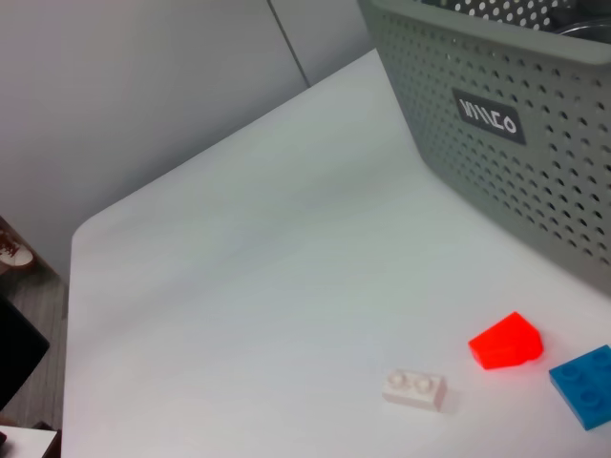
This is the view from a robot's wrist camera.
Assess if the point at (427, 174) is at a larger distance from the camera than the point at (88, 78).
=> No
Quick one: depth of the point at (478, 22)? Measure in metres.
=> 0.247 m
Find the real distance, not the image one, between the point at (382, 327) and the point at (88, 78). Measure in metres.
=> 0.451 m
